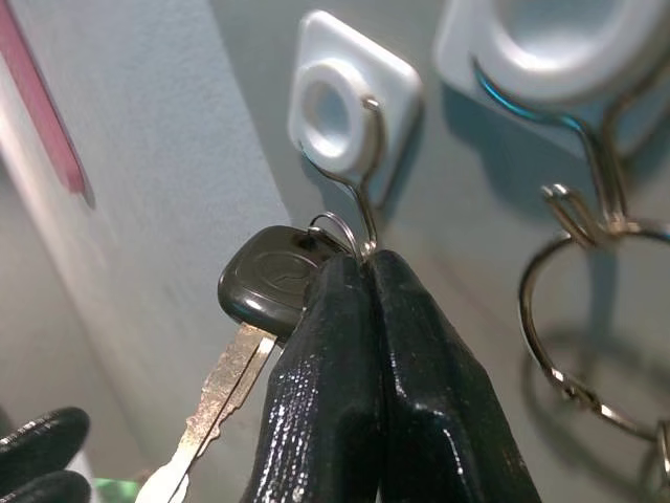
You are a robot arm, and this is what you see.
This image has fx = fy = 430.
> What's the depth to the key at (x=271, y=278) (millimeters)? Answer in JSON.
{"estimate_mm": 107}
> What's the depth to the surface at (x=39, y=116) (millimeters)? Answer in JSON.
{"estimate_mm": 421}
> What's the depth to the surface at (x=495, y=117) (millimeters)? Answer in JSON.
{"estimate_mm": 82}
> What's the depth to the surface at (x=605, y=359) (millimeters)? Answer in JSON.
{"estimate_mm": 83}
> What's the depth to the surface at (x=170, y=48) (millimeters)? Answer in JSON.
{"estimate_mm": 188}
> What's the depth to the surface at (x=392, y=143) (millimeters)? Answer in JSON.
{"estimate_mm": 102}
